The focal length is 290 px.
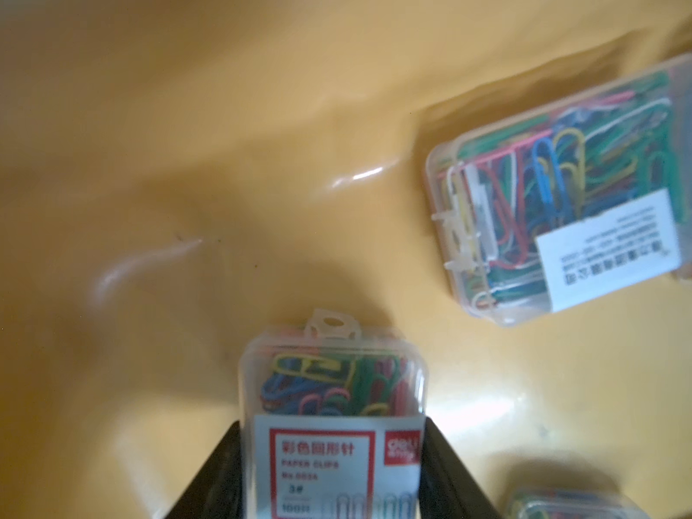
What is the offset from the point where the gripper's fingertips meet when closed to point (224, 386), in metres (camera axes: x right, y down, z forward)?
(-0.039, -0.009, 0.008)

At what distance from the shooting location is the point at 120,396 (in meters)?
0.099

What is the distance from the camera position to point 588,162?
7.8 centimetres

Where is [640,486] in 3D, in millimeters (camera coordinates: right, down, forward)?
(121, 87, 124)

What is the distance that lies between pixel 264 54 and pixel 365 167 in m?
0.042

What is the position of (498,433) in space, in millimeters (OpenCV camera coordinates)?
(58, 62, 114)

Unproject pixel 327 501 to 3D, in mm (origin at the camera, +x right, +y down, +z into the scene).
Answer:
(-5, 62, 79)

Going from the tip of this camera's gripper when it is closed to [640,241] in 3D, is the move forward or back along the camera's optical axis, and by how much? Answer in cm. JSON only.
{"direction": "back", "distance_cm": 1.8}

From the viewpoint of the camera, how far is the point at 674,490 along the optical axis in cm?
12.6

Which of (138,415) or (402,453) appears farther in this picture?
(138,415)

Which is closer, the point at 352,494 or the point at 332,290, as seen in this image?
the point at 352,494

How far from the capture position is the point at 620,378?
0.372 ft

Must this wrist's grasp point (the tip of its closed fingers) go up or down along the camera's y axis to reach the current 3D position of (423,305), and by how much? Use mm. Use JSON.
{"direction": "up", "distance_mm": 37}

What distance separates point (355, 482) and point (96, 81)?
132 mm

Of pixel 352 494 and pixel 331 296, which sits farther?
pixel 331 296

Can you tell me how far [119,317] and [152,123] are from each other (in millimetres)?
61

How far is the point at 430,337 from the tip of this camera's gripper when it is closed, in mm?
45

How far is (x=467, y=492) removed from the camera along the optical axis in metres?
0.065

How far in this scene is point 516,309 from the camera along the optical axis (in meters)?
0.084

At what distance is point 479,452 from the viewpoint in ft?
0.376

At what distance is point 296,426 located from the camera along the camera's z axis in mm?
78

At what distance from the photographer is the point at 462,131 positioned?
0.293ft

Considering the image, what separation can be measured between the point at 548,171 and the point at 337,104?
0.195 feet

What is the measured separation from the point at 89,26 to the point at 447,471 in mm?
151

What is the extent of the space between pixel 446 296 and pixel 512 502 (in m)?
0.087
